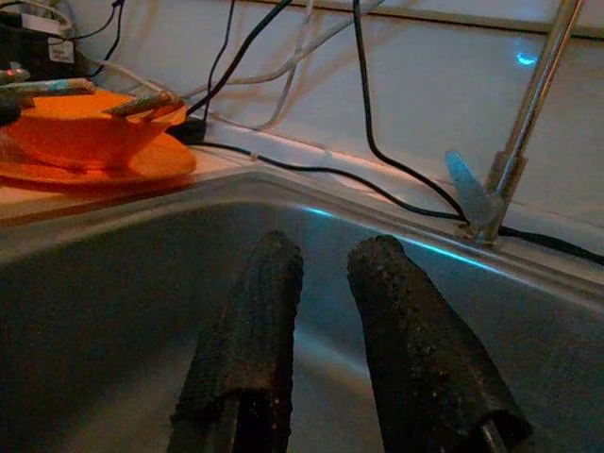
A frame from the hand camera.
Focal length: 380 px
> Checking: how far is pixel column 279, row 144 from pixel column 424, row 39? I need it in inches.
8.4 in
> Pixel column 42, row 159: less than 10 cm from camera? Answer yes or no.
No
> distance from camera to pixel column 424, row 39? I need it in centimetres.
39.0 cm
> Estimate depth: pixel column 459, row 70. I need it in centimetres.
38.3 cm
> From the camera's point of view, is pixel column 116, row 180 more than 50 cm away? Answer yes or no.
No
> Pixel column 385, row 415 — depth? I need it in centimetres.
7.1 cm
